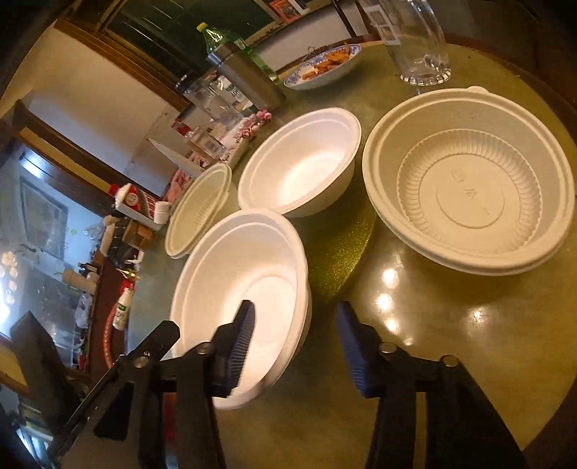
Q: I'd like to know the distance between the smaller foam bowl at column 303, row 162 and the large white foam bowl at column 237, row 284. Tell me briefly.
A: They're about 148 millimetres apart.
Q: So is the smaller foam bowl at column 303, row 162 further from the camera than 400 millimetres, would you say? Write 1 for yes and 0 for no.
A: 0
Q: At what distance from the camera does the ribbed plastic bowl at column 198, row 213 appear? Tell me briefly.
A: I'd estimate 341 millimetres.
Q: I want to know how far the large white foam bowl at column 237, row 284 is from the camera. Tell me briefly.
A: Maybe 205 millimetres.
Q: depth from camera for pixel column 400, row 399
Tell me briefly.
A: Looks like 51 millimetres.
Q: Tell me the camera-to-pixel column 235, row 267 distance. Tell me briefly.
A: 203 millimetres.
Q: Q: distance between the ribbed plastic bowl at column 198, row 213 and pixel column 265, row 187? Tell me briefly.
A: About 171 millimetres.
